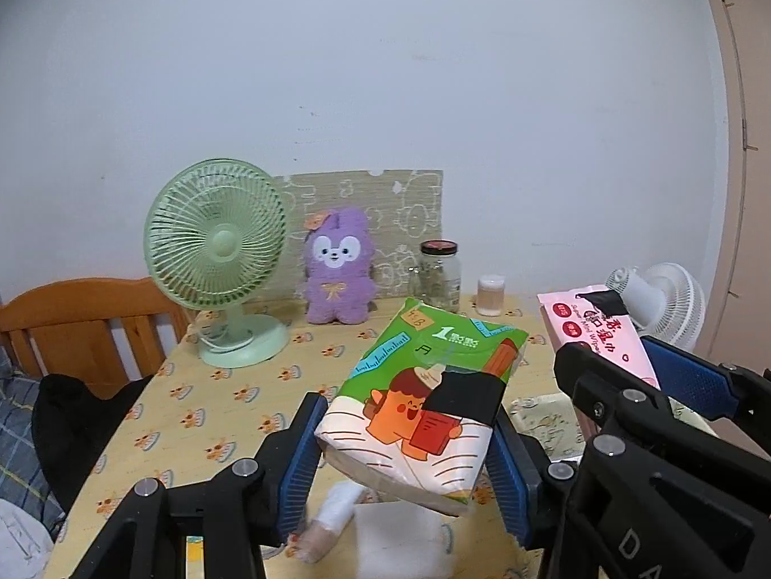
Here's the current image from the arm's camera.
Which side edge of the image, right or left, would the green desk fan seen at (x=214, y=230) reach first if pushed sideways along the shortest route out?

left

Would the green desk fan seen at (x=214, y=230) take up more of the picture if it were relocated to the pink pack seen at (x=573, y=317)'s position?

yes

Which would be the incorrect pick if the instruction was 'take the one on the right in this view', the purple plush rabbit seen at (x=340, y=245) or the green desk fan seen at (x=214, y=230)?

the green desk fan

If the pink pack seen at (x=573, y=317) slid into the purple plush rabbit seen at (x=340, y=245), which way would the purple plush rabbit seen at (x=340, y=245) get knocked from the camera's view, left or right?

left

